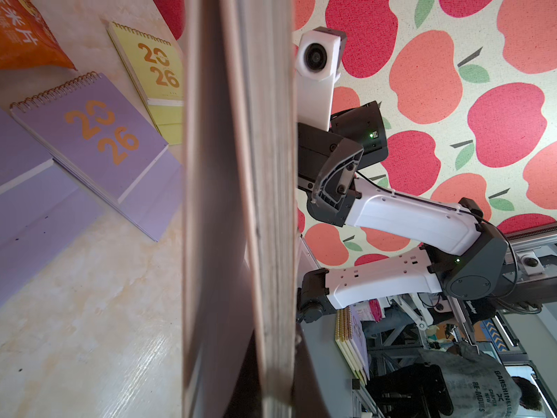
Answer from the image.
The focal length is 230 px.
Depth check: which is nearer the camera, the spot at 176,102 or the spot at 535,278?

the spot at 176,102

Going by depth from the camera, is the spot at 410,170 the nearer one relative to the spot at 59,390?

no

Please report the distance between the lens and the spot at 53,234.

24.9 cm

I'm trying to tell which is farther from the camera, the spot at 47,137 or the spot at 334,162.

the spot at 47,137

